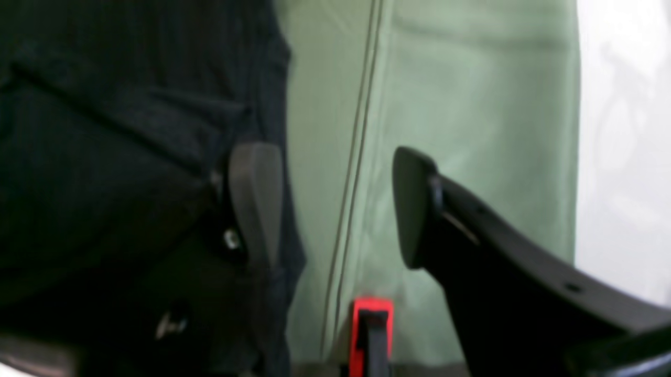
1. At what distance from the camera does the red clamp near <371, 335> appear? Use a full sentence.
Seen from the camera, the red clamp near <371, 335> lies at a depth of 18 cm.
2. Estimate depth: the green cover near <472, 105>. Use a full sentence.
Judging by eye, the green cover near <472, 105> is 22 cm from the camera.
3. what is distance of the spot at <204, 17> to the camera
Use a full sentence.
The range from the camera to the spot at <204, 17> is 22 cm.
4. What's the distance from my viewpoint to the spot at <348, 220>? Use a full sentence.
Looking through the camera, the spot at <348, 220> is about 21 cm away.
5. Checking: how far is the spot at <626, 62> from my camera right now? Use a full sentence.
The camera depth at the spot at <626, 62> is 23 cm.
6. Tell me how far it is between the green cover near <472, 105> and the spot at <139, 181>. Use a full sentence.
The distance from the green cover near <472, 105> to the spot at <139, 181> is 26 cm.
7. Please report the distance between the lens and the spot at <463, 114>. Use a full sentence.
The z-distance from the camera to the spot at <463, 114> is 22 cm.
